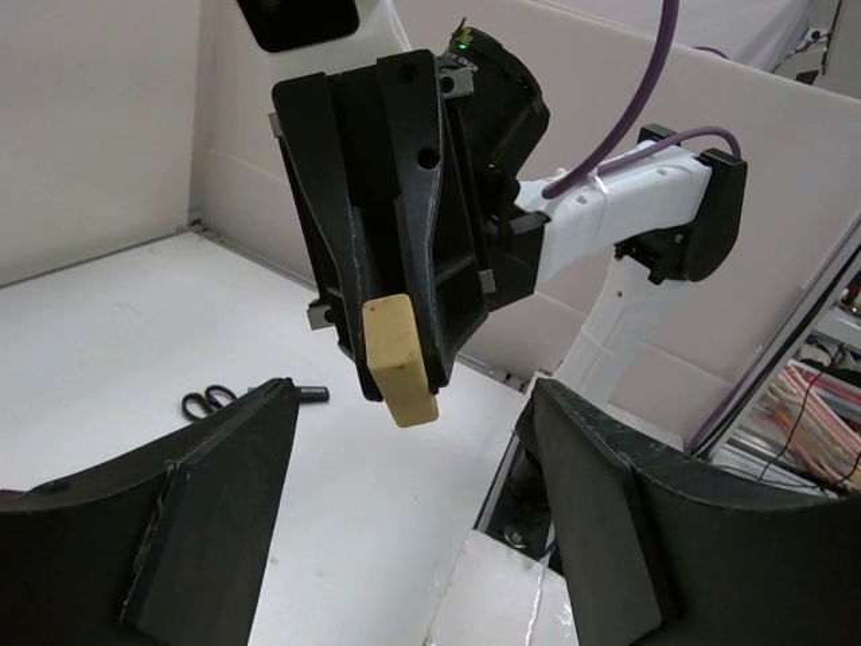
Range to the tan eraser at column 396, row 364?
5.0 inches
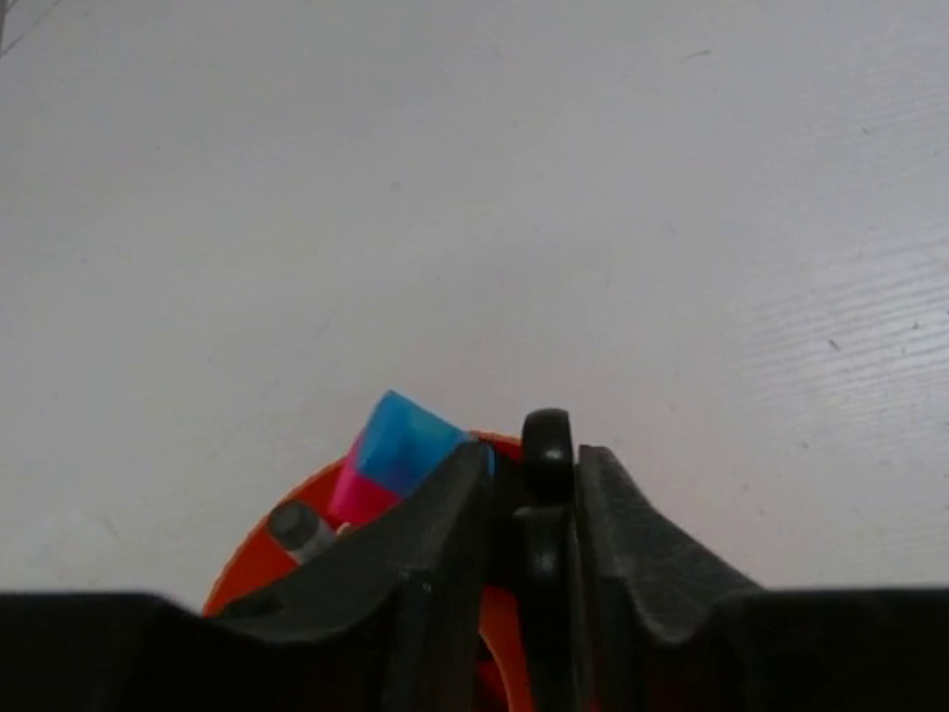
Range to the blue cap at column 405, row 441?
7.6 inches
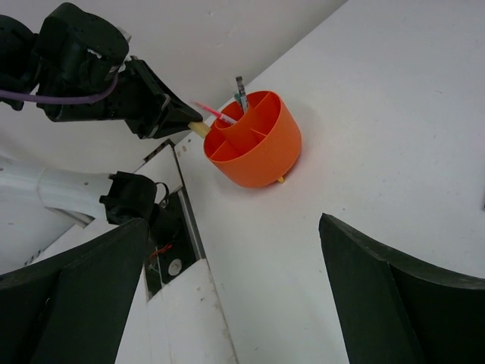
Range to the orange cup at column 255, row 151?
16.4 inches
